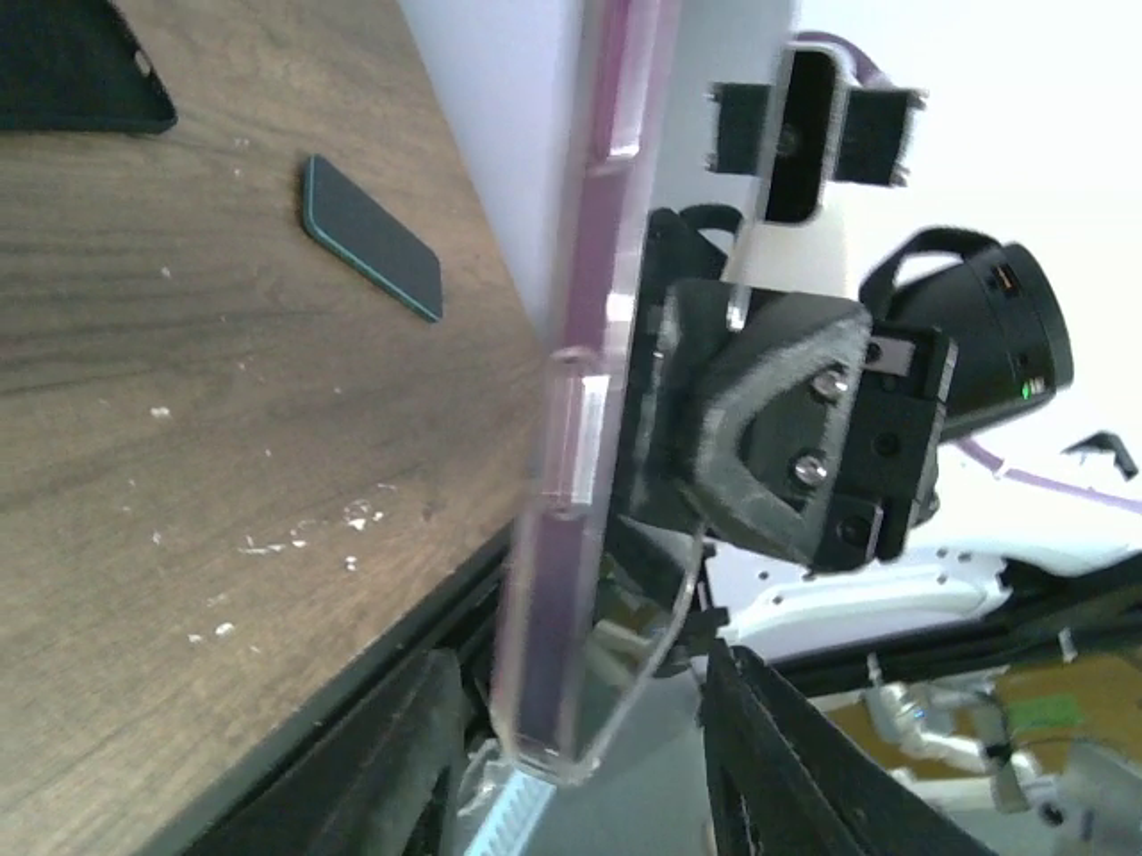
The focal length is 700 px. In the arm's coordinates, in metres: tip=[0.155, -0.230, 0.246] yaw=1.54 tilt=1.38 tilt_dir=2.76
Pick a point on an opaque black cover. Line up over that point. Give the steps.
Opaque black cover: at (77, 72)
Spot straight below the gripper: (582, 688)
Error right in the image ≈ -0.088 m
Error up in the image ≈ 0.321 m
Image right, in the arm's axes = (cos(yaw), sin(yaw)) = (cos(1.54), sin(1.54)) = (0.031, 1.000)
Image up, in the arm's axes = (-sin(yaw), cos(yaw)) = (-1.000, 0.031)
Move = error right × image right + error up × image up = -0.088 × (0.031, 1.000) + 0.321 × (-1.000, 0.031) = (-0.324, -0.078) m
Goal = tip + move = (0.155, -0.230) + (-0.324, -0.078) = (-0.169, -0.308) m
Distance to move = √((-0.324)² + (-0.078)²) = 0.333 m
Lined up to begin with (within 0.02 m)? 0.333 ≥ 0.02, so no
